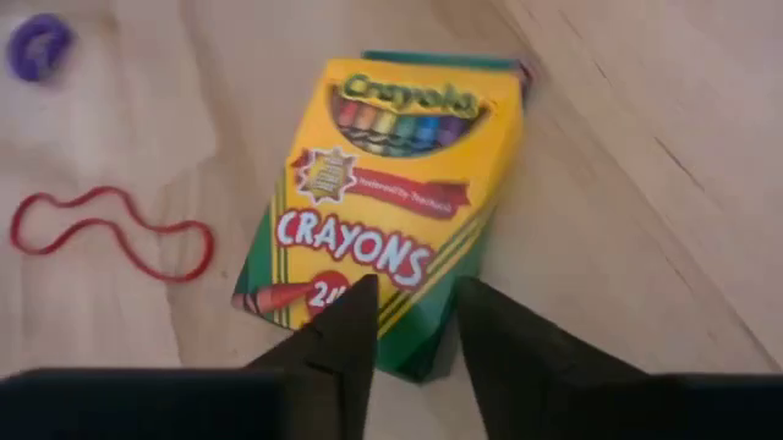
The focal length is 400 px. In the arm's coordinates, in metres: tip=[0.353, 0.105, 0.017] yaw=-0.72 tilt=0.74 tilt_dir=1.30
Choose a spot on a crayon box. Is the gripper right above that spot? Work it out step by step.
Crayon box: at (406, 142)
Where the gripper would land: (445, 297)
Gap right in the image ≈ -0.013 m
Gap up in the image ≈ 0.059 m
Image right, in the arm's axes = (cos(yaw), sin(yaw)) = (cos(-0.72), sin(-0.72)) = (0.752, -0.659)
Image up, in the arm's axes = (-sin(yaw), cos(yaw)) = (0.659, 0.752)
Move = gap right × image right + gap up × image up = -0.013 × (0.752, -0.659) + 0.059 × (0.659, 0.752) = (0.029, 0.053) m
New position = tip + move = (0.353, 0.105) + (0.029, 0.053) = (0.382, 0.158) m
Distance to move = √(0.029² + 0.053²) = 0.060 m
Lined up (within 0.02 m)? 0.060 ≥ 0.02, so no
